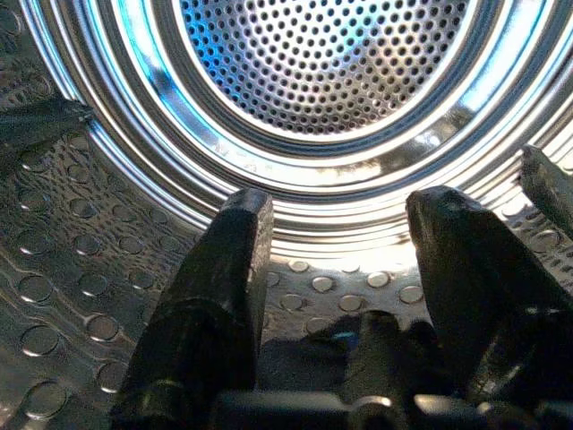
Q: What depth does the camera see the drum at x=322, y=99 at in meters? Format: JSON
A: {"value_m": 0.463}
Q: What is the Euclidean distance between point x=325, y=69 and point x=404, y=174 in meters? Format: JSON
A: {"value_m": 0.162}
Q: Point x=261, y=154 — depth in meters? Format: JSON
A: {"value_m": 0.476}
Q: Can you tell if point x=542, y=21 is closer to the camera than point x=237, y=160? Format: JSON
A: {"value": true}
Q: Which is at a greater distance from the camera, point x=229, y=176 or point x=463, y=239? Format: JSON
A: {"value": "point x=229, y=176"}
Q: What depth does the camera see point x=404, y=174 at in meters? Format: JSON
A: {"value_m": 0.441}
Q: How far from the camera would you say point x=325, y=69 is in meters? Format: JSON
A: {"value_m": 0.449}
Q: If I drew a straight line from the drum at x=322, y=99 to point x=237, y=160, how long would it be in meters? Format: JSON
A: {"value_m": 0.134}
